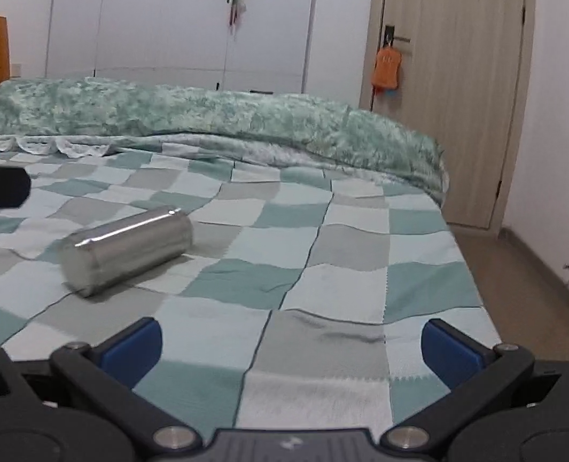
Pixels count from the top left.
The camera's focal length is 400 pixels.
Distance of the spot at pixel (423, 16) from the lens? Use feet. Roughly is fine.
6 feet
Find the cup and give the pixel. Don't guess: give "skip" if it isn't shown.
(126, 250)
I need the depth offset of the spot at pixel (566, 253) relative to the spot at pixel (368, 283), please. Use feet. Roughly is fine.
3 feet
